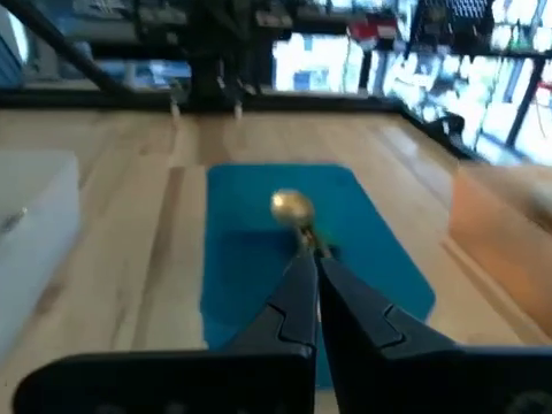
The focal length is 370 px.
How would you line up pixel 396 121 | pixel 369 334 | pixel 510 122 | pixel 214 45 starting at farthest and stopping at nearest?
pixel 510 122 → pixel 396 121 → pixel 214 45 → pixel 369 334

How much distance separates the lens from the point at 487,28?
215.1 cm

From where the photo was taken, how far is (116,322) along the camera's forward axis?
255 millimetres

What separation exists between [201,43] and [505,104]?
3.61 meters

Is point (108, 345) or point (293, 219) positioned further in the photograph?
point (293, 219)

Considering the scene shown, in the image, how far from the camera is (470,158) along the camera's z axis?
52.6 centimetres

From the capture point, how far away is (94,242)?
1.082ft

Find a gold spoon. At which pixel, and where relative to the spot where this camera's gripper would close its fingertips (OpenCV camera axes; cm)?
(293, 207), offset (0.1, -1.8, 21.6)

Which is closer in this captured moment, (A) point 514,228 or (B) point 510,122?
(A) point 514,228

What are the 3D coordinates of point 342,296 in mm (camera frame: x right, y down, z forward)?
(14, 19, 77)

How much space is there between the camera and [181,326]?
0.839 ft

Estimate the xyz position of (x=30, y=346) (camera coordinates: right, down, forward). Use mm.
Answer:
(-153, 87, 236)

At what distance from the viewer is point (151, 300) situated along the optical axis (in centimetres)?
27.4

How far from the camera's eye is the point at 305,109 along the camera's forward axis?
2.305 feet

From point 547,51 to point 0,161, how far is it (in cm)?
323.4

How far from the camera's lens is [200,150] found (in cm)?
51.8

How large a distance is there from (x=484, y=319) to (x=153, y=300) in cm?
24.9

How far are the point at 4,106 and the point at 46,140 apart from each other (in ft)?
0.58
